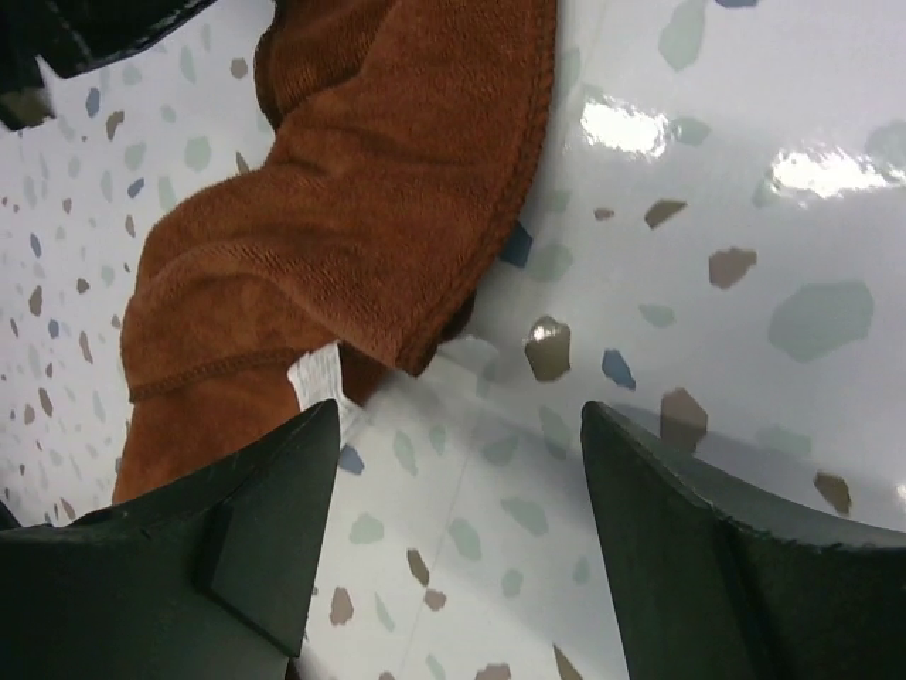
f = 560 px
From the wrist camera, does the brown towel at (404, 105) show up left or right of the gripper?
left
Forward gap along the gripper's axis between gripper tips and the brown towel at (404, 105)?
about 6.8 centimeters
